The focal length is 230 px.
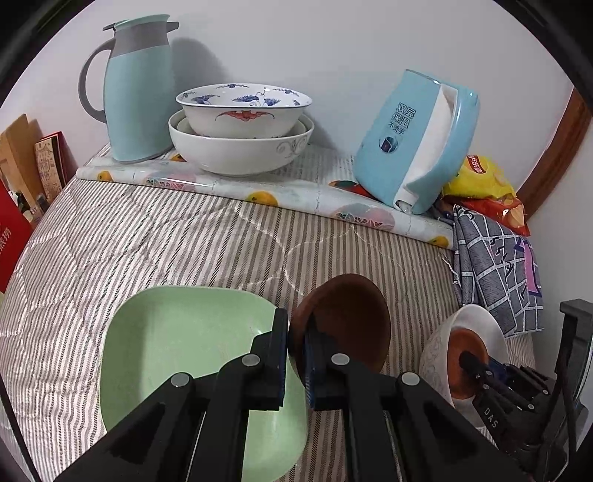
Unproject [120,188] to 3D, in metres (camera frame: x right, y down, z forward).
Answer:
(-0.245, -0.098, 0.243)

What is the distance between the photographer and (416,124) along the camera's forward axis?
0.21 metres

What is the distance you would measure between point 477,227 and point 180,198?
15.32 inches

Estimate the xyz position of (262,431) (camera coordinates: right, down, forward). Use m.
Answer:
(-0.022, 0.124, 0.128)

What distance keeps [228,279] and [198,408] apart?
0.15 m

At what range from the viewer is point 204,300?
0.519ft

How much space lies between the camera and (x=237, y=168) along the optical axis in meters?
0.23

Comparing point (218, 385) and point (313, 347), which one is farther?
point (313, 347)

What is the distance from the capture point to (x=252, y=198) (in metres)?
0.25

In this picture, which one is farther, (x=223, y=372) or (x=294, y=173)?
(x=294, y=173)

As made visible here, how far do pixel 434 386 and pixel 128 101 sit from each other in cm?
46.8

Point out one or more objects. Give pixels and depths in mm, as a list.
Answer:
- stacked bowls [241, 126]: 207 mm
- dark brown saucer [345, 319]: 132 mm
- green plate [185, 345]: 151 mm
- striped bed [148, 237]: 214 mm

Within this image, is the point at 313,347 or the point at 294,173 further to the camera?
the point at 294,173

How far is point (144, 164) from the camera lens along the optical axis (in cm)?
25.9

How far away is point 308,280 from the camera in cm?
22.2

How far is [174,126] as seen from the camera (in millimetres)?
227

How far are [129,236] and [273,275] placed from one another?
6.74 inches

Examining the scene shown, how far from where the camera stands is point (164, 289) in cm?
14.8
